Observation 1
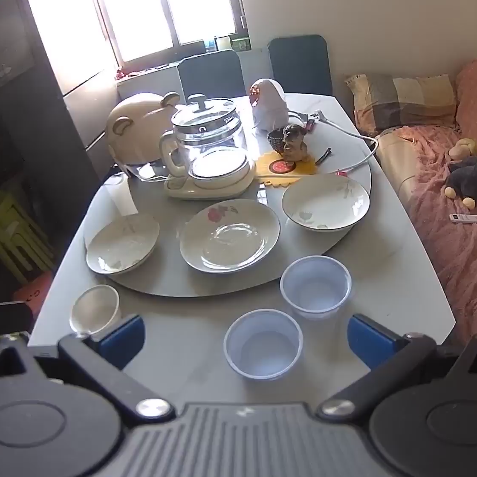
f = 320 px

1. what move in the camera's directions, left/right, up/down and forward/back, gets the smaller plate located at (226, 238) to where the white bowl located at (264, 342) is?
Right: 0.069 meters, down: 0.170 meters and back: 0.137 meters
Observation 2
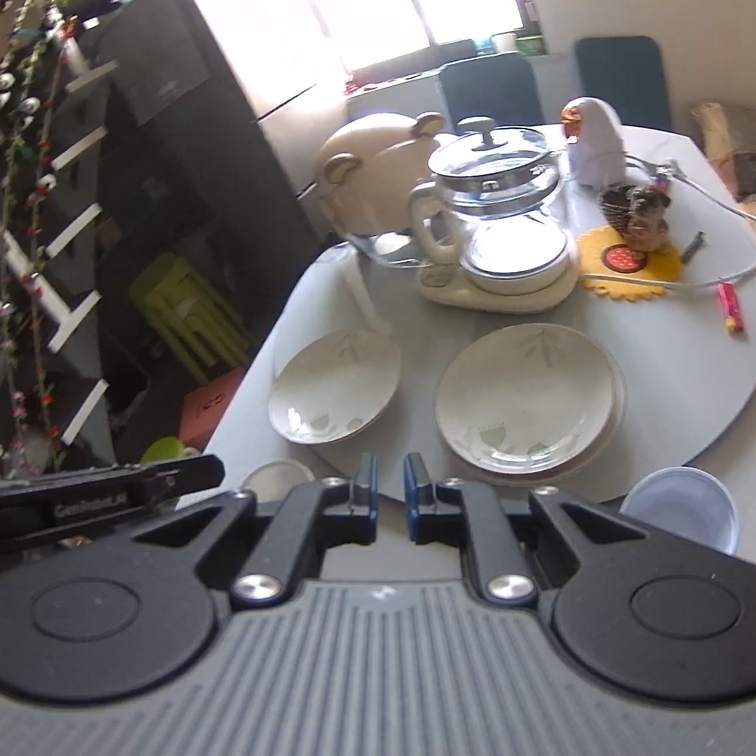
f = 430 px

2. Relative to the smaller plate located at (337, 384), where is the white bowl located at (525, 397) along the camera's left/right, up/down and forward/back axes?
Right: 0.210 meters, down: 0.005 meters and back: 0.153 meters
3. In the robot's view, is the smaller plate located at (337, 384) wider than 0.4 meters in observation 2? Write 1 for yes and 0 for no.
0
